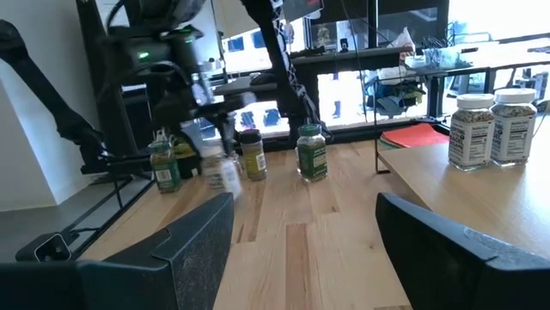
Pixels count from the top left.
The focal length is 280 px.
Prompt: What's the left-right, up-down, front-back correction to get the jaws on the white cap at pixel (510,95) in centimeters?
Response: 31 to the right, then 0 up, then 29 forward

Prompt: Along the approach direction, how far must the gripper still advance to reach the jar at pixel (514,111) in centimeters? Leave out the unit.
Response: 29

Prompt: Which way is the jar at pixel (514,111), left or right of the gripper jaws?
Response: right

